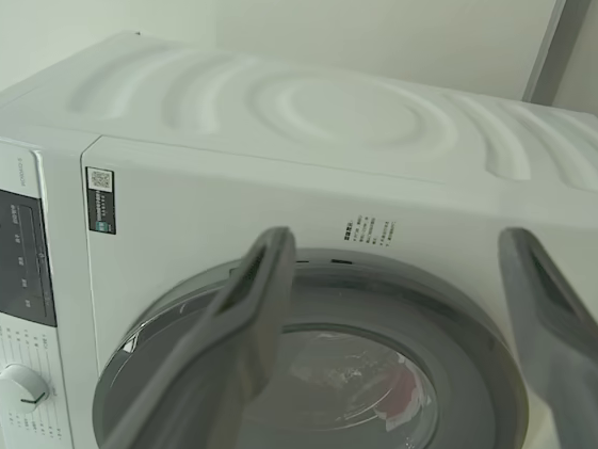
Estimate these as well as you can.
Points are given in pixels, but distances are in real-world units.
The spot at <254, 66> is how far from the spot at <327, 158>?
30.5cm

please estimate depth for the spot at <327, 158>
50.8cm

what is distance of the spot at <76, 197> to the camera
44.7cm

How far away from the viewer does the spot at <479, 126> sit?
67.3cm

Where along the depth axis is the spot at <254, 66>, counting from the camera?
75.5cm

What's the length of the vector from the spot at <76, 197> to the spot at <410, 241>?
28.0cm

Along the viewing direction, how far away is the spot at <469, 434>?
56.9cm

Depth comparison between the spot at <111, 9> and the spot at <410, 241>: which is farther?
the spot at <111, 9>

